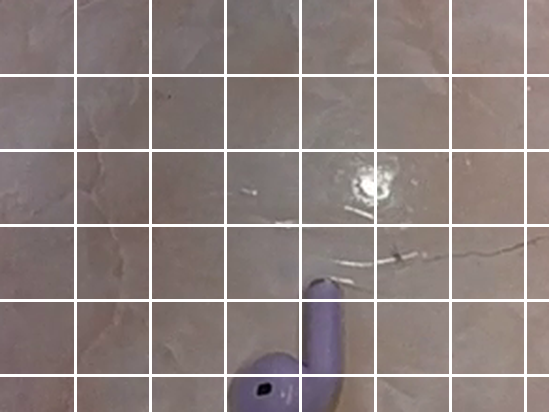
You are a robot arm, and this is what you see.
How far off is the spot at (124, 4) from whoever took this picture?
~0.186 metres
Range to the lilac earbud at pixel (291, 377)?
~0.119 metres
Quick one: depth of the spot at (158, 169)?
~0.154 metres
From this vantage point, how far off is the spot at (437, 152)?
~0.145 metres
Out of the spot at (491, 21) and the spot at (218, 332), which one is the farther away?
the spot at (491, 21)
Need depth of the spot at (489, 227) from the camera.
~0.134 metres
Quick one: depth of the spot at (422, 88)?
~0.155 metres
